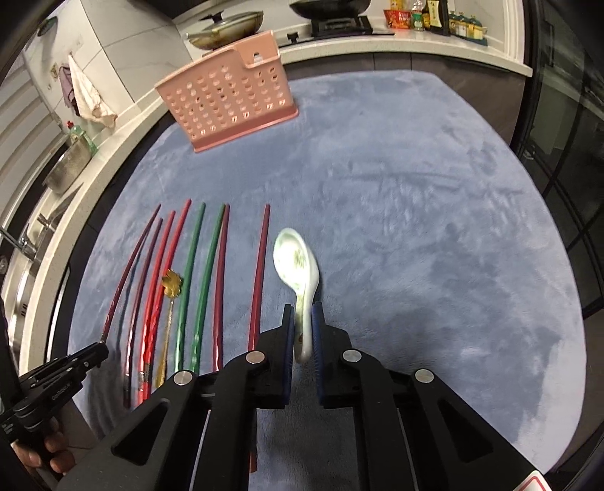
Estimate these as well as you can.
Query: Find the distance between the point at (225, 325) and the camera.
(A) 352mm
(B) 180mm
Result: B
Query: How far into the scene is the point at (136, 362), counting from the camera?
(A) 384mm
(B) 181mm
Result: B
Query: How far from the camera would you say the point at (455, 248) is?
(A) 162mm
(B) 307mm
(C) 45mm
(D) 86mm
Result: A
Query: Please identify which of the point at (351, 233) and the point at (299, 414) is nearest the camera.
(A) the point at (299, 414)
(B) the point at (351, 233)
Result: A
